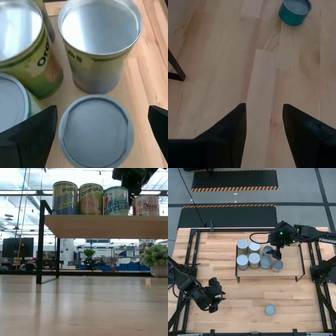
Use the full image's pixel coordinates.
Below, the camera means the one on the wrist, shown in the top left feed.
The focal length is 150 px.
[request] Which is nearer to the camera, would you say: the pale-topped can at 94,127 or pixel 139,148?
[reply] The closer one is the pale-topped can at 94,127.
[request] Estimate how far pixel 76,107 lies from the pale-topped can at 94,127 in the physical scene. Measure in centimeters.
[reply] I get 2.3 centimeters.
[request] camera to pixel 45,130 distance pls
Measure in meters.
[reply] Looks like 0.084 meters.
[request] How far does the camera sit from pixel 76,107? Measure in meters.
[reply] It's about 0.134 meters away.
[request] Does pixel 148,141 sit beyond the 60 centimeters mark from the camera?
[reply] no
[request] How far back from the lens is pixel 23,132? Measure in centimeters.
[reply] Looks like 6.6 centimeters.
